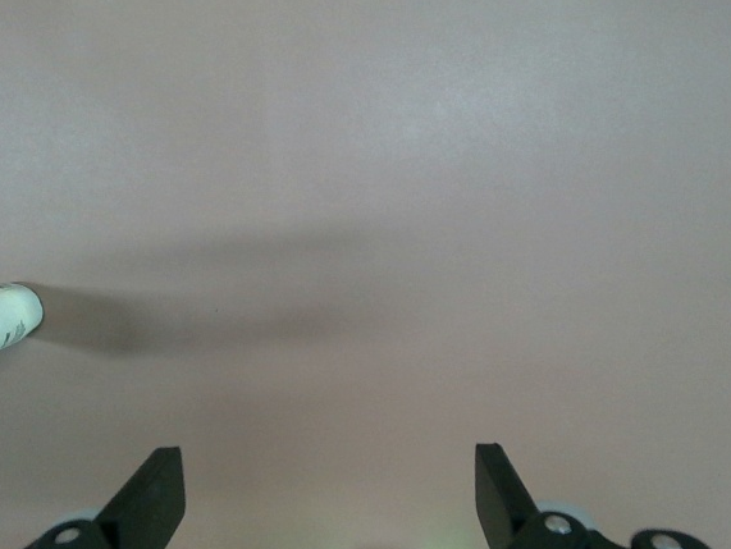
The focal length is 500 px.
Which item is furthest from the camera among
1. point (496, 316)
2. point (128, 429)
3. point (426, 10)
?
point (128, 429)

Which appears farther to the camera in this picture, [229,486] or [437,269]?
[229,486]

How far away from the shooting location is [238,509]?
68.6cm

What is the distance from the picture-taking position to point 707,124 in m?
0.556

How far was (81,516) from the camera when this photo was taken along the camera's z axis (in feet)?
2.271

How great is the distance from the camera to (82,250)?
610 millimetres

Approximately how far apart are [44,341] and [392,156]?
50.6 cm

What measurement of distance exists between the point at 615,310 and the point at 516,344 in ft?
0.415

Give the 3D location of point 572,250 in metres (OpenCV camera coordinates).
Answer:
(0.248, -0.029, 0.593)

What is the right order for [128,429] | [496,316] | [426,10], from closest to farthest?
[426,10]
[496,316]
[128,429]

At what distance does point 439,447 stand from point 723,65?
21.96 inches

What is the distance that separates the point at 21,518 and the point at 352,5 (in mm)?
816

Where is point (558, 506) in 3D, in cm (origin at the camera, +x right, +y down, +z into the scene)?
(26.2, 31.4, 66.8)

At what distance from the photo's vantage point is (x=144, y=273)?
614 mm

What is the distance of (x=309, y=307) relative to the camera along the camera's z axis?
61.8 centimetres

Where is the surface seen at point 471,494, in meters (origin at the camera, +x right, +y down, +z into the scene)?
(0.144, 0.298, 0.668)

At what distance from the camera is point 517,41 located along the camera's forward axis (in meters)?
0.543

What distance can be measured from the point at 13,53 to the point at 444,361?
62.7 cm

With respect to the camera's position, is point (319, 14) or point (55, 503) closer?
point (319, 14)

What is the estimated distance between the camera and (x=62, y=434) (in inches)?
26.26

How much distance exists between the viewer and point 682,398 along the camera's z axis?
63.0 cm

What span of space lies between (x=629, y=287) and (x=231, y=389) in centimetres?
51.6

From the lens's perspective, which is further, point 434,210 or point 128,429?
point 128,429
